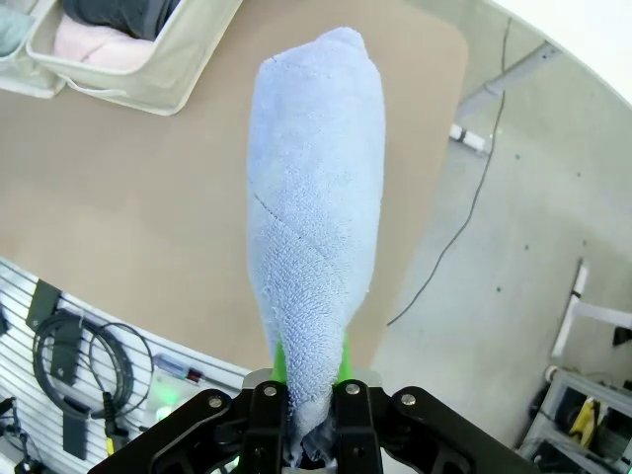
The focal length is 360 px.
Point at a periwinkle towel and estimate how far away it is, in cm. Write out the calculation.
Position in the image: (316, 197)
Endpoints: (248, 243), (375, 249)
Apparent span = √((375 − 248)² + (249 − 243)²) = 127 px
Real span ≈ 4.9 cm
Depth = focal length × real span ÷ apparent span = 360 × 4.9 ÷ 127 = 13.9 cm
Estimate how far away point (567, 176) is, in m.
1.49
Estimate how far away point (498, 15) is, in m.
1.45
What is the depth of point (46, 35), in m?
0.32
